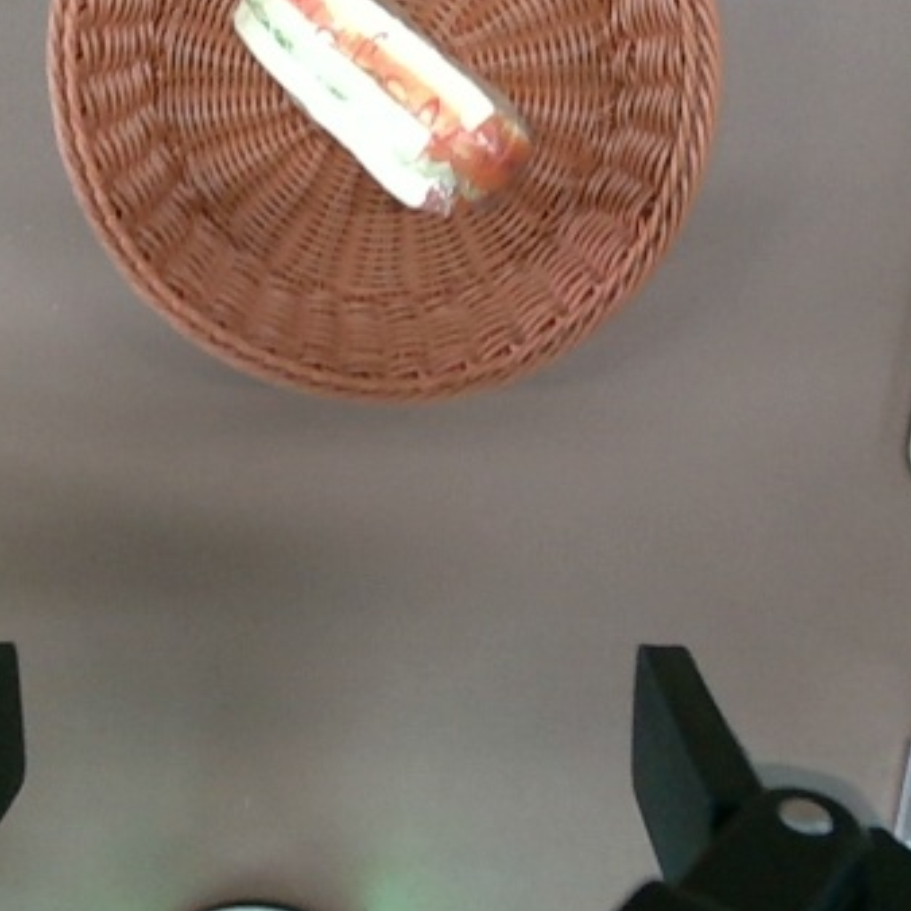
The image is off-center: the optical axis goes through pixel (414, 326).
Operator: What is the 3D position of the sandwich relative to the camera, given as x, y, z in centimetres with axes x forward, y left, z up?
Robot: (41.0, 1.4, 9.8)
